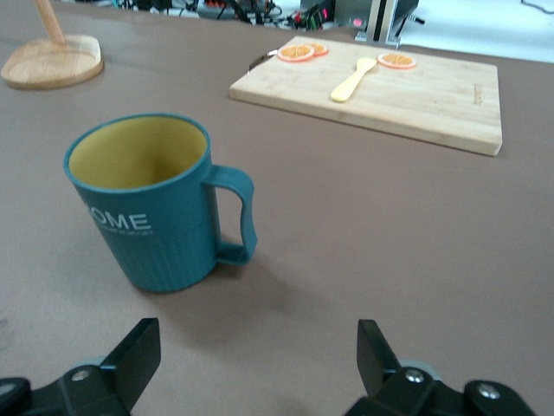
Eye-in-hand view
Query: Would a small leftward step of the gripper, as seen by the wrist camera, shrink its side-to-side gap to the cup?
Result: Yes.
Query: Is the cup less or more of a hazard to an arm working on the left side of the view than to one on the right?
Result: More.
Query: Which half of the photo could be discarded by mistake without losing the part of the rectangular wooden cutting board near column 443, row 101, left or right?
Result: Left.
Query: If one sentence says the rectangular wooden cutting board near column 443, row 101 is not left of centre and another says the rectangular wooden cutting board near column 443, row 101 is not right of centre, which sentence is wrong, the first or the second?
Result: The second.
